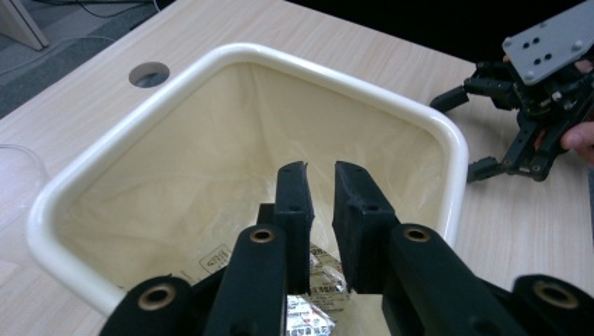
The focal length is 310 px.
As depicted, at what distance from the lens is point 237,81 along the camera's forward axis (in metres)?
0.20

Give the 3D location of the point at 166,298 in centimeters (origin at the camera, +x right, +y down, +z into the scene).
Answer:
(-2.5, 2.5, 5.7)

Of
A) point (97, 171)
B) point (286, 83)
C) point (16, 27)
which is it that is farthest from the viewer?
point (16, 27)

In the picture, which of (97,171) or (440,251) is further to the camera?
(97,171)

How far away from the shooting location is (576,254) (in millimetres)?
285

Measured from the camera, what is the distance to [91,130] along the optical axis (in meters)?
0.33

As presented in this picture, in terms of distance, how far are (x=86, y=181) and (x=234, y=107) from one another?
11.0 centimetres

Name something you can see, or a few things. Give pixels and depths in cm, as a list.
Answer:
- thin pale bag (210, 161): 21.8 cm

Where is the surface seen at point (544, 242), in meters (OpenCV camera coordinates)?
(0.238, 0.072, 0.290)

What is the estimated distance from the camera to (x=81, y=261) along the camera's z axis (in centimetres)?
10.8

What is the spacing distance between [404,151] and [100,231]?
0.17 m

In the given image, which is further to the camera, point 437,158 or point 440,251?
point 437,158

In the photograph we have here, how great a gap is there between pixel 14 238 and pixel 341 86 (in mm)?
301

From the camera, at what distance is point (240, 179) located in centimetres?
26.7

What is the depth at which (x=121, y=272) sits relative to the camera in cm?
16.6

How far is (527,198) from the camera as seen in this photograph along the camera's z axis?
31.6 centimetres

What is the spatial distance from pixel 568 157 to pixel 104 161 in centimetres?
45.7

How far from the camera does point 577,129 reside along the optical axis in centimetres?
25.7
